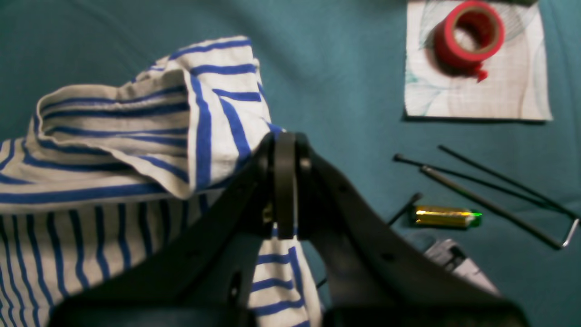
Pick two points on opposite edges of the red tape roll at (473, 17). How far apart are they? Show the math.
Actual size ≈ 4.8 cm
Edges: (442, 21), (498, 50)
Size in pixels = √((498 − 442)² + (50 − 21)²) = 63 px
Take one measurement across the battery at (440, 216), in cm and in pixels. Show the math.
Actual size ≈ 5.2 cm
Edges: (411, 214), (481, 219)
Size in pixels = √((481 − 411)² + (219 − 214)²) = 70 px
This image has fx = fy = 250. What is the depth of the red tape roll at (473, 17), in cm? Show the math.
Depth = focal length × actual size ÷ size in pixels = 250 × 4.8 ÷ 63 = 19.0 cm
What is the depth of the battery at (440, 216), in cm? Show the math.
Depth = focal length × actual size ÷ size in pixels = 250 × 5.2 ÷ 70 = 18.6 cm
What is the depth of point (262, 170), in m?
0.091
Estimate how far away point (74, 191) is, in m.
0.149
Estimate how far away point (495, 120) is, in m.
0.204
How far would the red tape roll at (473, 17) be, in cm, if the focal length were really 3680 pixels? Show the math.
Depth = focal length × actual size ÷ size in pixels = 3680 × 4.8 ÷ 63 = 280.4 cm
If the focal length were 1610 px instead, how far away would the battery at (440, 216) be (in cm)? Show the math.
Depth = focal length × actual size ÷ size in pixels = 1610 × 5.2 ÷ 70 = 119.6 cm
